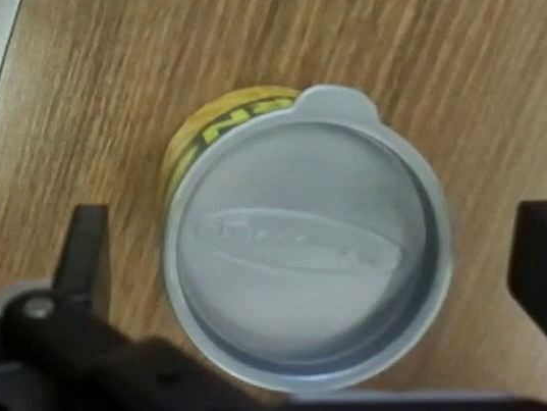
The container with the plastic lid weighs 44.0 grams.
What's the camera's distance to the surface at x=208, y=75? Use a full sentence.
Seen from the camera, the surface at x=208, y=75 lies at a depth of 8.6in.
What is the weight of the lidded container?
44.0 grams
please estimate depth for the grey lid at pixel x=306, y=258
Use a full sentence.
In this image, the depth of the grey lid at pixel x=306, y=258 is roughly 7.4in.
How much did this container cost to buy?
Can't tell from the photo.
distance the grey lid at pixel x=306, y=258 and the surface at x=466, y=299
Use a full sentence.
The distance separating the grey lid at pixel x=306, y=258 and the surface at x=466, y=299 is roughly 3.3in.
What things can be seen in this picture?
A yellow container with a grey plastic lid on a brown wood-grain surface, with dark gripper parts at the edges.
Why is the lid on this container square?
The lid isn't square; it's round with a small tab on its edge.
